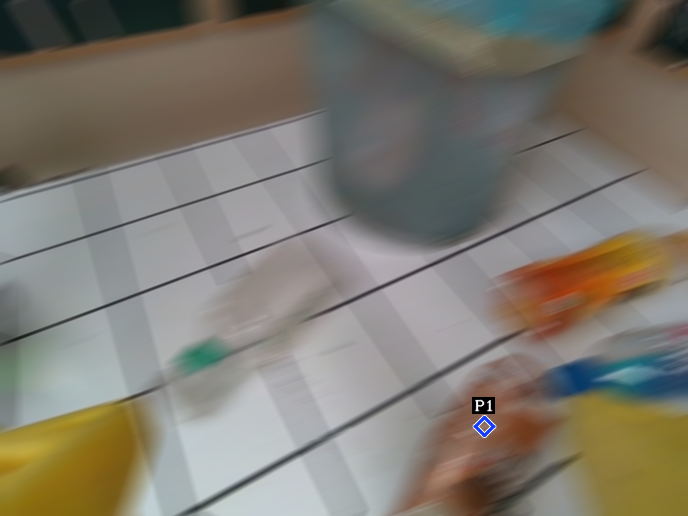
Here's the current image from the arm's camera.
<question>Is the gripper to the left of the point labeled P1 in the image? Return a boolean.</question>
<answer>True</answer>
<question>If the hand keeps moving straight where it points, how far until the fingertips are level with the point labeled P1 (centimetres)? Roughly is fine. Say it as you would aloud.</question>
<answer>Thirteen centimetres</answer>
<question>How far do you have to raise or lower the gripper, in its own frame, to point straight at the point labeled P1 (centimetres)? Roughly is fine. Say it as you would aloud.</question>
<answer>Fourteen centimetres down</answer>
